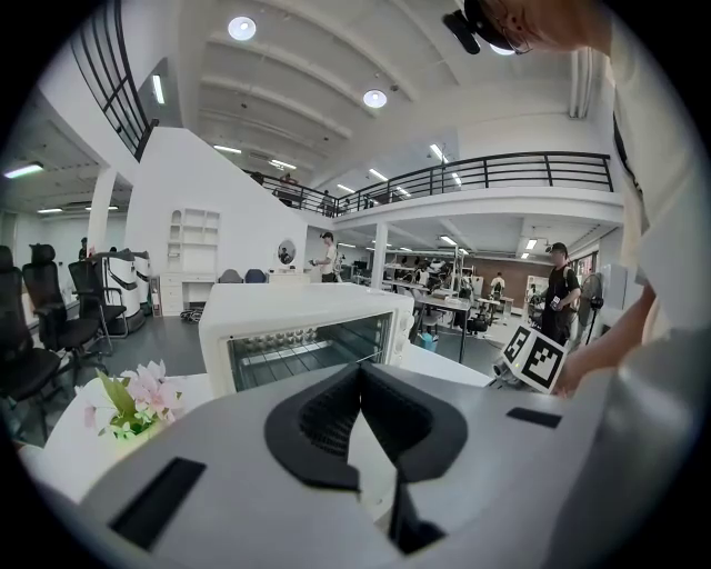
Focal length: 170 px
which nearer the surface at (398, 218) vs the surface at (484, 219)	The surface at (484, 219).
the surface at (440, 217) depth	3.31 m.
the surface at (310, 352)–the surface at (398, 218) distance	4.11 m.
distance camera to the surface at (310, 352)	0.46 m.
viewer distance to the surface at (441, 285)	3.59 m.
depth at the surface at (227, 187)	2.60 m.
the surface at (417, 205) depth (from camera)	3.43 m.
